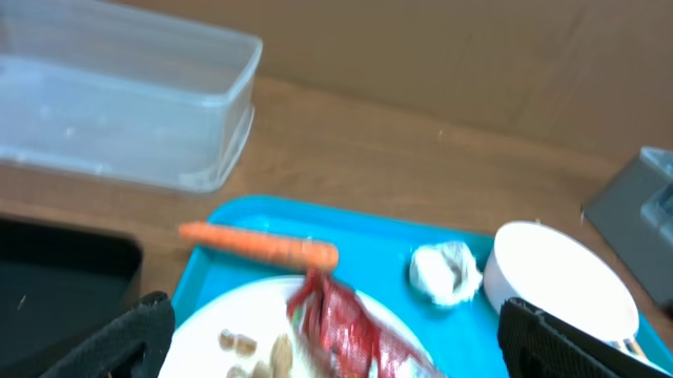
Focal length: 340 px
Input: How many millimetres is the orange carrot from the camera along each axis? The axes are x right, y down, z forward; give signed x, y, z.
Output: (-35, 49, 270)
